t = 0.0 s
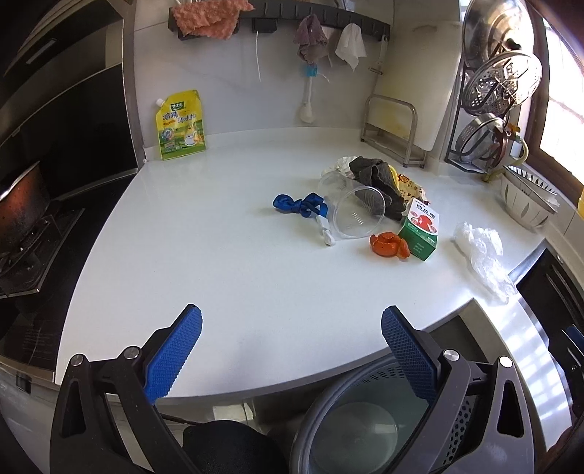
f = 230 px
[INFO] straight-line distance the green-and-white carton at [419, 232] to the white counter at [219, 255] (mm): 241
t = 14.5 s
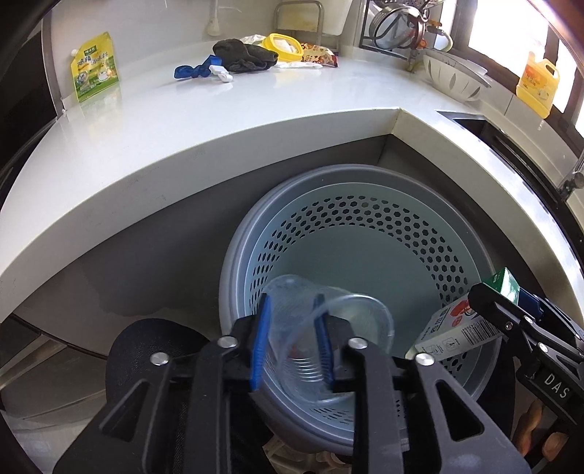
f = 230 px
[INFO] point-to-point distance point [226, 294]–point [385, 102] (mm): 249
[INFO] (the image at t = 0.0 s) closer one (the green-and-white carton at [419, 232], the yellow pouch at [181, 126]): green-and-white carton
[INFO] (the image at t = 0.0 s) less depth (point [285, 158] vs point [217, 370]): point [217, 370]
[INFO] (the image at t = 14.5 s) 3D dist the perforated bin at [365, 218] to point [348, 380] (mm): 237
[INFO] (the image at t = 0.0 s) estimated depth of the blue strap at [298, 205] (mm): 305
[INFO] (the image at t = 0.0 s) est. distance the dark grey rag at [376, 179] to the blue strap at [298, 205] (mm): 112
